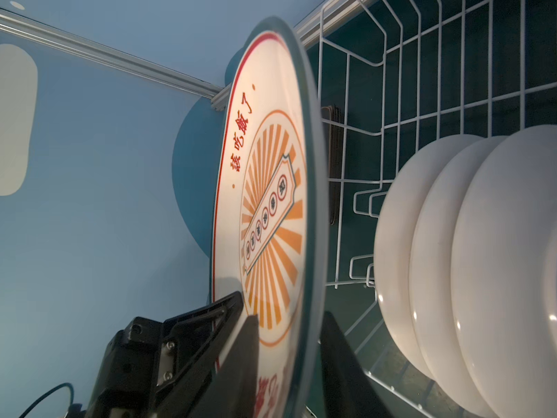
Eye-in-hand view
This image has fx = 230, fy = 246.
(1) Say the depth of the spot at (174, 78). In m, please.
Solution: roughly 0.682 m
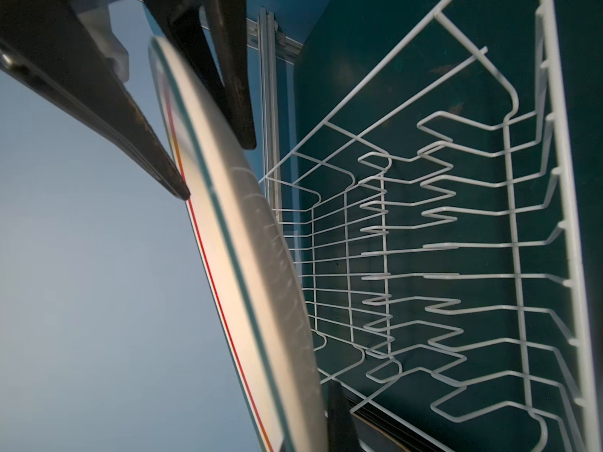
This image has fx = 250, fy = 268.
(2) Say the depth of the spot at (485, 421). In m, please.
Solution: roughly 0.223 m
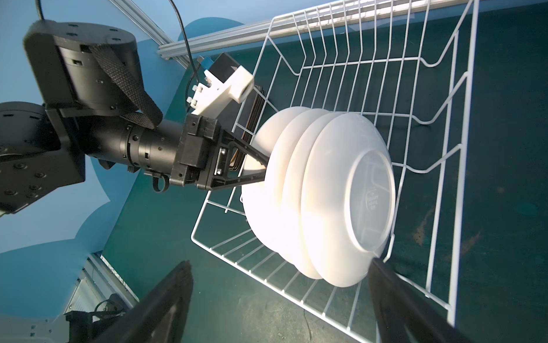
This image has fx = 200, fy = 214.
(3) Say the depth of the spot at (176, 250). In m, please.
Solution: roughly 0.501 m
